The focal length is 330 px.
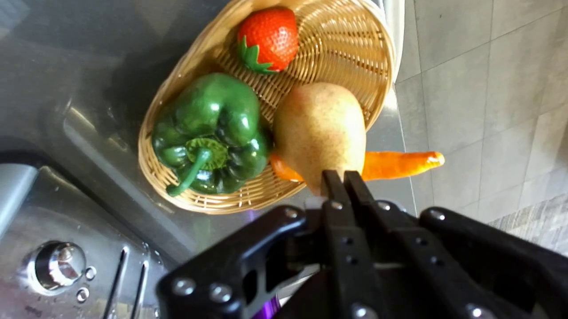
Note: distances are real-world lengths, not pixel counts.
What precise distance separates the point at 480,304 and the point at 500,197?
269.5 cm

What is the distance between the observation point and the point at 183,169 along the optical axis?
9.35 inches

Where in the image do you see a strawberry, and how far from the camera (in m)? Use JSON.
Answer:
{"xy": [270, 37], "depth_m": 0.220}

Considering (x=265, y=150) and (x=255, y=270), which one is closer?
(x=255, y=270)

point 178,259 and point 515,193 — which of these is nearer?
point 178,259

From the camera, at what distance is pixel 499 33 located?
53.91 inches

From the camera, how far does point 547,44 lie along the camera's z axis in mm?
1470

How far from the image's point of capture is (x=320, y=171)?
18.5 cm

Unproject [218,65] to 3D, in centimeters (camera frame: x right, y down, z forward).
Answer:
(-5.3, -7.4, 25.5)

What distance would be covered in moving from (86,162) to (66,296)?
122 millimetres

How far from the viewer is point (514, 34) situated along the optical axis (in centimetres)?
139.1

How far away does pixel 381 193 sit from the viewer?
447mm

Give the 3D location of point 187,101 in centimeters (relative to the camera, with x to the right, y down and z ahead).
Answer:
(-6.2, -3.7, 20.5)

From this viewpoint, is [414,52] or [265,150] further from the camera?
[414,52]

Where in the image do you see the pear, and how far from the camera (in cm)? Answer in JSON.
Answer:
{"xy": [321, 124], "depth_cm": 18.9}

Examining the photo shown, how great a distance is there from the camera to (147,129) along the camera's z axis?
23.7 cm

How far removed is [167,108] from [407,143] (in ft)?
5.414

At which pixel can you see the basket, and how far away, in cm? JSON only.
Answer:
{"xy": [350, 40], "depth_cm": 25.0}

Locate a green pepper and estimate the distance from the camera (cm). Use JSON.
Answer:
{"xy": [213, 128], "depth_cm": 21.2}

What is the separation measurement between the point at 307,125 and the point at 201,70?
0.105 metres

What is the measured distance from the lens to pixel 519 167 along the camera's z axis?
82.67 inches
